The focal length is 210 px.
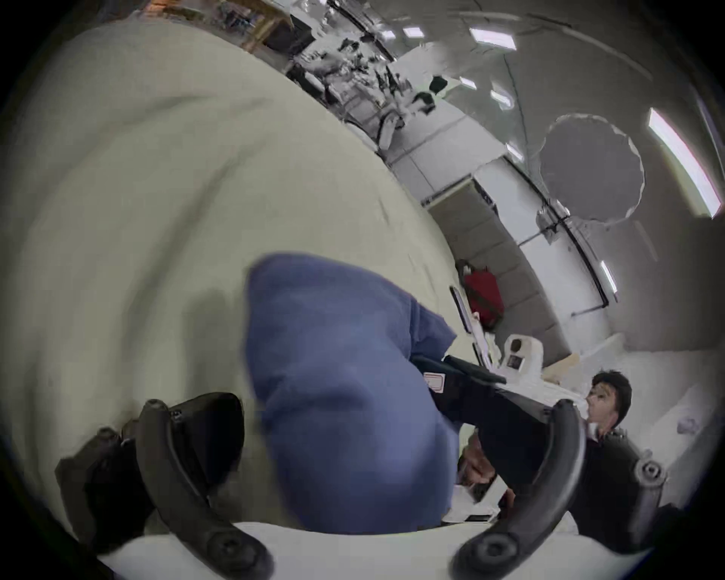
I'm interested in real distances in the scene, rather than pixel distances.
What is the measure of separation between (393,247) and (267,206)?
0.250 metres

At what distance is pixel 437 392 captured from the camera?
0.531 feet

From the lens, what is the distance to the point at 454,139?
246.5 cm

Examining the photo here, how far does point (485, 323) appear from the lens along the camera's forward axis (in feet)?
2.719

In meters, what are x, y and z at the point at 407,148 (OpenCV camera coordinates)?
(0.715, -2.308, 2.937)

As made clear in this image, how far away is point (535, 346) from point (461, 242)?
40.85 inches

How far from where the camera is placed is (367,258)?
0.272 metres

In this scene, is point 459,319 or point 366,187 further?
point 459,319

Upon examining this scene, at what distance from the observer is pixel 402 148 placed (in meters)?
2.998

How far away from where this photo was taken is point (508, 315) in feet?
2.713

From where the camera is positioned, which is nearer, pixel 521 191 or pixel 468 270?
pixel 468 270

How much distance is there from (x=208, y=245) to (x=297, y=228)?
0.294 ft

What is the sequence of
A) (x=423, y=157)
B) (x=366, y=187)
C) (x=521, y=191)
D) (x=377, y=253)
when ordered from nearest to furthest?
1. (x=377, y=253)
2. (x=366, y=187)
3. (x=423, y=157)
4. (x=521, y=191)

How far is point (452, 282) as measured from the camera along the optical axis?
739mm

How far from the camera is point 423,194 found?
2.698 m

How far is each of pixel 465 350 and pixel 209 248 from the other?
0.546 meters

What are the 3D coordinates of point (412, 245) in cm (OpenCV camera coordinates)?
(11.7, -10.9, 49.6)

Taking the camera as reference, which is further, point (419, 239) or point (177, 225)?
point (419, 239)

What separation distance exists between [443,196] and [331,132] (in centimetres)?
99.6

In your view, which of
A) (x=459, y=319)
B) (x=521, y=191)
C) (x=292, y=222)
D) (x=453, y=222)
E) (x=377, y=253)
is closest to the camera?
(x=292, y=222)

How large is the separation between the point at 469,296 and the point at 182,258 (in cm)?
93.9

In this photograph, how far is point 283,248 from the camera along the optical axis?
0.521 feet

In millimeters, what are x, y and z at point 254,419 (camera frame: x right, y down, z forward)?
(-54, 64, 86)
